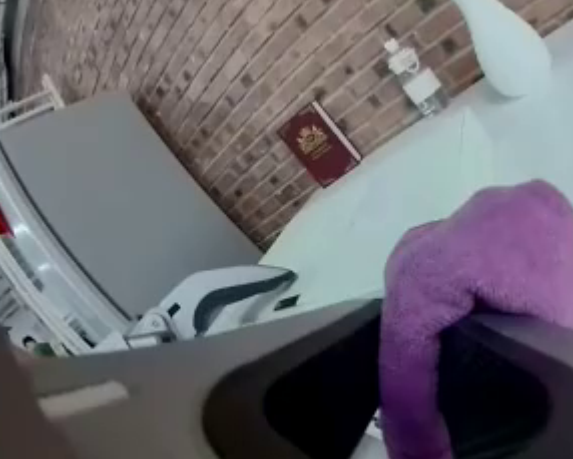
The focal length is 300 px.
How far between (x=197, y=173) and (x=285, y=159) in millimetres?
445

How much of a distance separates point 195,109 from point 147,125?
212 mm

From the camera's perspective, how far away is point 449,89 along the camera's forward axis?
1.988 feet

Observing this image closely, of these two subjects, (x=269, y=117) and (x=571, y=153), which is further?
(x=269, y=117)

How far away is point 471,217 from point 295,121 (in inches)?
31.97

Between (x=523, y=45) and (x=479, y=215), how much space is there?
376mm

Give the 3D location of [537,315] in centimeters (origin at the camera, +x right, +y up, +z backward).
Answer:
(7.2, -3.2, -7.2)

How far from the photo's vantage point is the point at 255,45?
0.807 meters

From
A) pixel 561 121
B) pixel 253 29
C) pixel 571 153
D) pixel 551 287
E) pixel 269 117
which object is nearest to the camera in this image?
pixel 551 287

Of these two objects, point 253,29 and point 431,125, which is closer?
point 431,125

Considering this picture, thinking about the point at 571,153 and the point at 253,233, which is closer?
the point at 571,153

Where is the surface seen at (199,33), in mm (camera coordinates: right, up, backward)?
(-319, 589, -879)

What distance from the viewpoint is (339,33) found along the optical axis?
66.4cm

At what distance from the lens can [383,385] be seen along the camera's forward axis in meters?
0.104

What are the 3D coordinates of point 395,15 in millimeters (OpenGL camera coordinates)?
(225, 503, -565)

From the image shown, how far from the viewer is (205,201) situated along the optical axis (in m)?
1.192

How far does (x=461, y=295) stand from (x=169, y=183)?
115.9 centimetres

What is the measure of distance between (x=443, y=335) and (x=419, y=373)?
0.018 m

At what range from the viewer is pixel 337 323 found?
0.310 ft

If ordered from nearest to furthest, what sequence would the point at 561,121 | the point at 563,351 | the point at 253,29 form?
1. the point at 563,351
2. the point at 561,121
3. the point at 253,29

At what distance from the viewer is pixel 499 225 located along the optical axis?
78 mm

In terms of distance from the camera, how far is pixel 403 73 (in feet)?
1.880

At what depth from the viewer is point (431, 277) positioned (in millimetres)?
84
